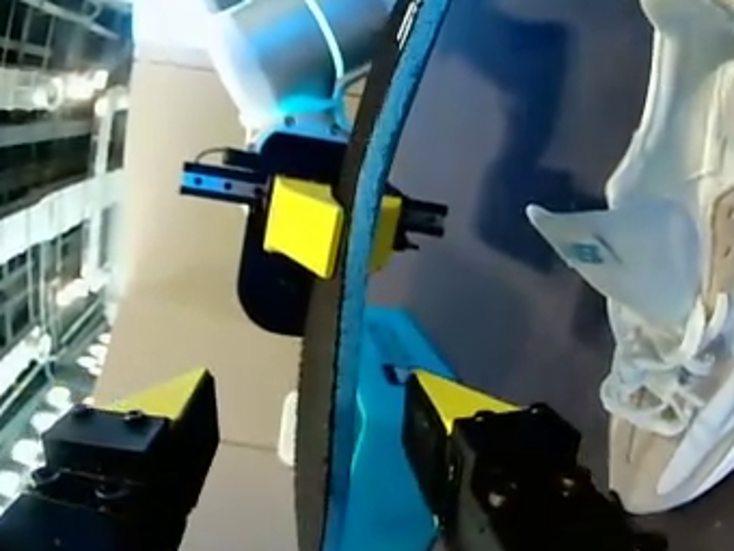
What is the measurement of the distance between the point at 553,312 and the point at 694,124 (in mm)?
232

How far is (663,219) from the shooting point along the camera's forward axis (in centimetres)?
13.2

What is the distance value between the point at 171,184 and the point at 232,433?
1.462 m

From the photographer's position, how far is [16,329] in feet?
16.121

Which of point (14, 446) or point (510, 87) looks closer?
point (510, 87)

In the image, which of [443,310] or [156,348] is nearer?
[443,310]

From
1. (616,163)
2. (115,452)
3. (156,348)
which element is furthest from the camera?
(156,348)

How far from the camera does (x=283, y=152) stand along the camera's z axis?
0.743 feet

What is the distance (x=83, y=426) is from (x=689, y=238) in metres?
0.188

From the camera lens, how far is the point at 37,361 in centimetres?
549.1

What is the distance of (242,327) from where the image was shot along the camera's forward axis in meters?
2.854

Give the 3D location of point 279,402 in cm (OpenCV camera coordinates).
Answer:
(-50.1, 77.2, 262.8)

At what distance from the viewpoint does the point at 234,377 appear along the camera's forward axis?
2.641 meters

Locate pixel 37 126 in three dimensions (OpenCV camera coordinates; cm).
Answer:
(-442.2, -186.7, 474.2)

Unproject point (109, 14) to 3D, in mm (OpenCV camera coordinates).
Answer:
(-3690, -3682, 5010)

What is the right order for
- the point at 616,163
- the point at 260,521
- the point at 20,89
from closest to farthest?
the point at 616,163 < the point at 260,521 < the point at 20,89

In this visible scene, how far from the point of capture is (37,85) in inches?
174.67

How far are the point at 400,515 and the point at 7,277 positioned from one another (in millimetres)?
6201

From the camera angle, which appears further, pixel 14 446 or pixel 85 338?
pixel 85 338

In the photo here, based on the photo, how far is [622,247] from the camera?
143 millimetres

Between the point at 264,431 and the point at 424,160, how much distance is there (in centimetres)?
211.2

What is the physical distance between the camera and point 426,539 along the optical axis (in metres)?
0.523

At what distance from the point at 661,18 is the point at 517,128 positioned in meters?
0.347
